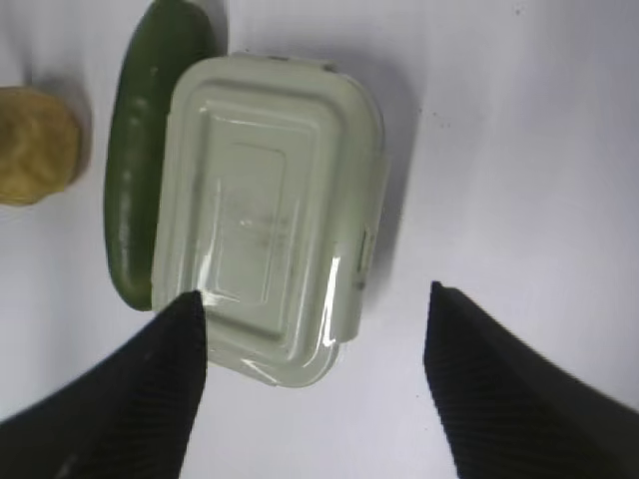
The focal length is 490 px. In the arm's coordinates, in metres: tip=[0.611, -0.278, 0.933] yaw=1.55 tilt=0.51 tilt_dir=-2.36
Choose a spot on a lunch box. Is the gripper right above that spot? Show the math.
Lunch box: pixel (266, 215)
Where the gripper would land: (414, 248)
Offset right in the image ≈ -0.056 m
Offset up in the image ≈ 0.021 m
Image right, in the arm's axes = (cos(yaw), sin(yaw)) = (cos(1.55), sin(1.55)) = (0.021, 1.000)
Image up, in the arm's axes = (-sin(yaw), cos(yaw)) = (-1.000, 0.021)
Move = offset right × image right + offset up × image up = -0.056 × (0.021, 1.000) + 0.021 × (-1.000, 0.021) = (-0.022, -0.056) m
New position = tip + move = (0.611, -0.278) + (-0.022, -0.056) = (0.589, -0.334) m
Distance to move = √((-0.022)² + (-0.056)²) = 0.060 m
Lined up (within 0.02 m)? 0.060 ≥ 0.02, so no
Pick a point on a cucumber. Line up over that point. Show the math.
Cucumber: pixel (144, 150)
Where the gripper would land: (414, 248)
Offset right in the image ≈ -0.136 m
Offset up in the image ≈ 0.052 m
Image right, in the arm's axes = (cos(yaw), sin(yaw)) = (cos(1.55), sin(1.55)) = (0.021, 1.000)
Image up, in the arm's axes = (-sin(yaw), cos(yaw)) = (-1.000, 0.021)
Move = offset right × image right + offset up × image up = -0.136 × (0.021, 1.000) + 0.052 × (-1.000, 0.021) = (-0.055, -0.135) m
New position = tip + move = (0.611, -0.278) + (-0.055, -0.135) = (0.556, -0.413) m
Distance to move = √((-0.055)² + (-0.135)²) = 0.146 m
Lined up before moving (within 0.02 m)? 0.146 ≥ 0.02, so no
